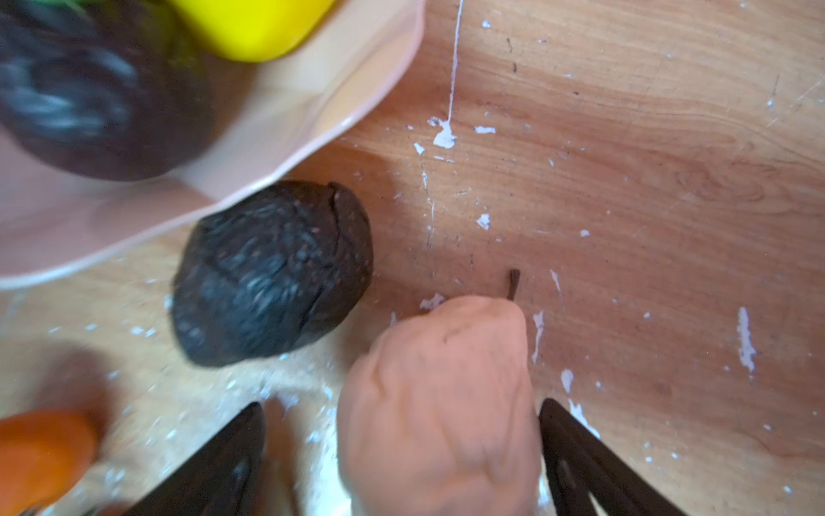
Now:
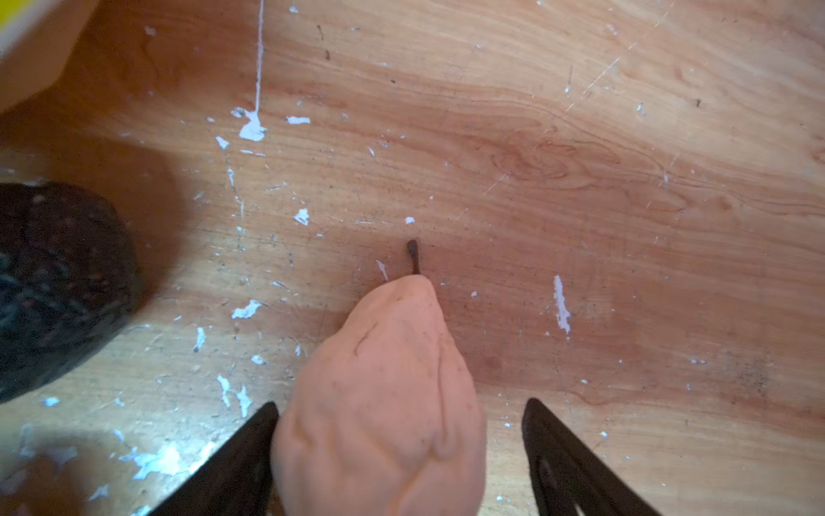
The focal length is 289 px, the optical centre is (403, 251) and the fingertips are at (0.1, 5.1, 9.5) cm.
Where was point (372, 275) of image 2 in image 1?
[545, 284]
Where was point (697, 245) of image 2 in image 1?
out of view
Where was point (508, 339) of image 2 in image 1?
[682, 367]
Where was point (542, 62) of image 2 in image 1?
[741, 71]
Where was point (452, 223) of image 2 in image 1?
[628, 240]
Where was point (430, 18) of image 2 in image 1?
[618, 27]
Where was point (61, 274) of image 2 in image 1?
[355, 260]
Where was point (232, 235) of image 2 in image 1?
[423, 233]
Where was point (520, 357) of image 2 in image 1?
[693, 388]
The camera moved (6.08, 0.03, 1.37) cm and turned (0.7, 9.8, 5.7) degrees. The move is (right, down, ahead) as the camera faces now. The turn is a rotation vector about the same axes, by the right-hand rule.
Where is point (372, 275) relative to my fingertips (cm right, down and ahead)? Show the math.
Match in image 1: (545, 284)
Lens distortion: small
Without the rotation = (545, 284) rotated by (-0.7, -9.8, -5.7) degrees = (491, 274)
Shift in x = 491 - 372 = 119 px
Pixels from centre = 491 - 403 = 88 px
Depth = (focal length * move right - pixels from centre * move ahead) / shift = (289 * 6.08 - 88 * 1.37) / 119 = (1757.12 - 120.56) / 119 = 1636.56 / 119 = 13.8 cm
Right of the camera = (x - centre x) * depth / focal length = (372 - 403) * 13.8 / 289 = -1.5 cm
Down from the camera = (y - centre y) * depth / focal length = (275 - 251) * 13.8 / 289 = 1.1 cm
From the fingertips = (right, down, depth) - fingertips = (-1.5, 1.1, 13.8) - (0.1, 5.1, 9.5) = (-1.6, -4.0, 4.3) cm
Between the fingers? no
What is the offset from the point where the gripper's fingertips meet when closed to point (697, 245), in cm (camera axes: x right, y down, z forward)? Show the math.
Match in image 1: out of view, so can't triangulate
Estimated depth ≈ 17.8 cm
Right of the camera = (x - centre x) * depth / focal length = (697 - 403) * 17.8 / 289 = 18.1 cm
Down from the camera = (y - centre y) * depth / focal length = (245 - 251) * 17.8 / 289 = -0.4 cm
From the fingertips = (right, down, depth) - fingertips = (18.1, -0.4, 17.8) - (0.1, 5.1, 9.5) = (18.0, -5.5, 8.3) cm
Between the fingers? no
